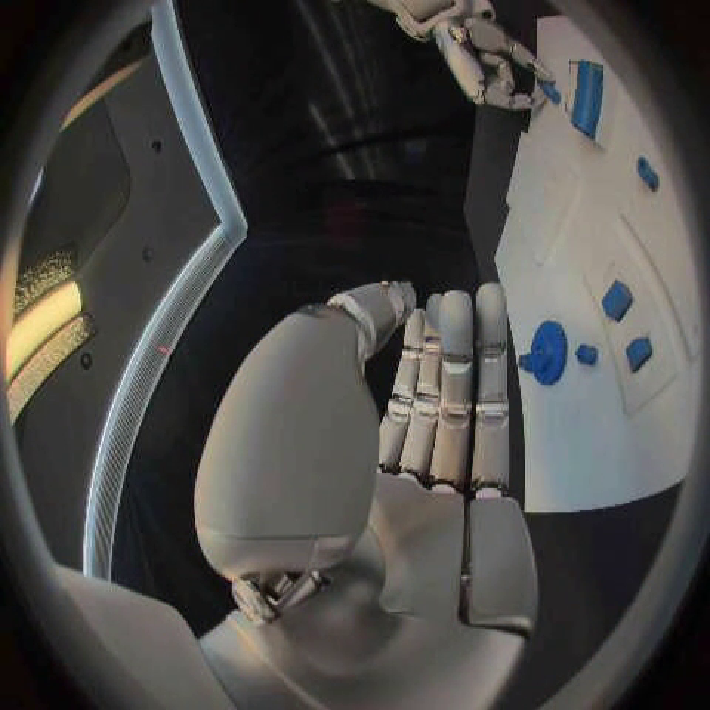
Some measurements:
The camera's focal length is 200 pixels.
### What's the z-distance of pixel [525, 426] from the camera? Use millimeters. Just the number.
226

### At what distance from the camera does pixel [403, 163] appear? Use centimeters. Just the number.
83.9

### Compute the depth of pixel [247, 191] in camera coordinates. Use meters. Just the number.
1.160

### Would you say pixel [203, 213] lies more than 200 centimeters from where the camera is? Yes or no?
No.

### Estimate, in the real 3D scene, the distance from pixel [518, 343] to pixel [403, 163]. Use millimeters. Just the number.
958

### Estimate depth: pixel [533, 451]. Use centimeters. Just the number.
19.7

